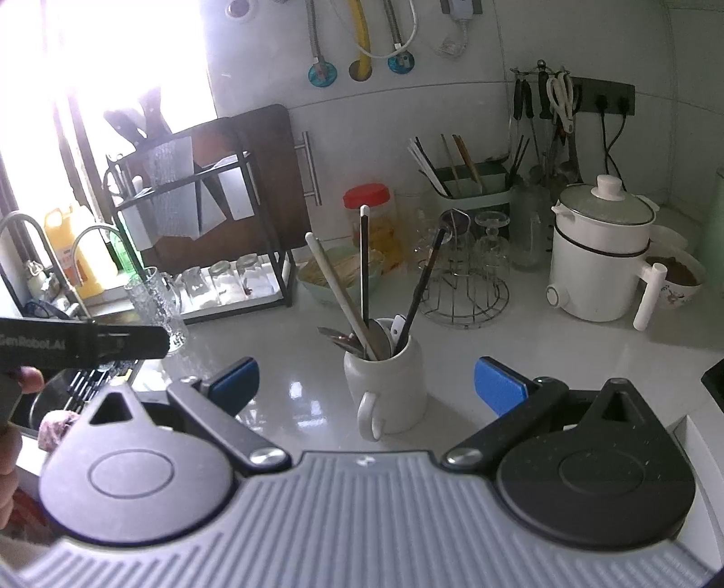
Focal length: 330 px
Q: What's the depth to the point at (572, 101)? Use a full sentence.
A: The depth of the point at (572, 101) is 19.7 in.
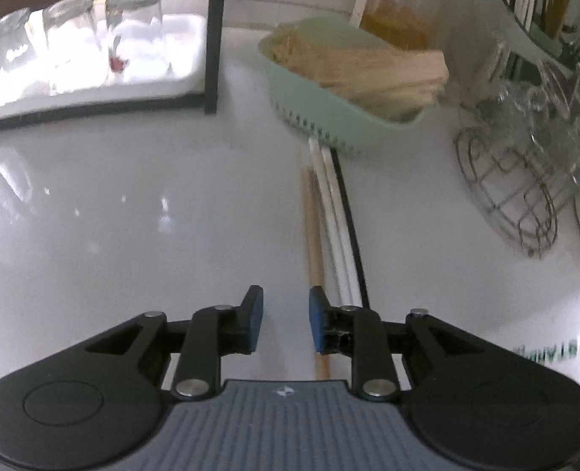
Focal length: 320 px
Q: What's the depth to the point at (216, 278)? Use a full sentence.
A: The depth of the point at (216, 278) is 7.3 in.
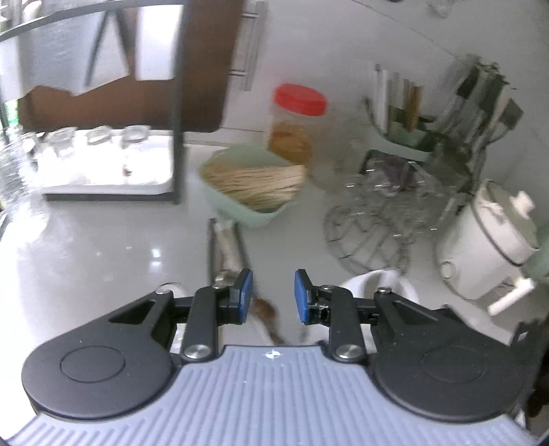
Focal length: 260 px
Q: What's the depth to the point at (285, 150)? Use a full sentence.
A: The depth of the point at (285, 150) is 16.6 in.
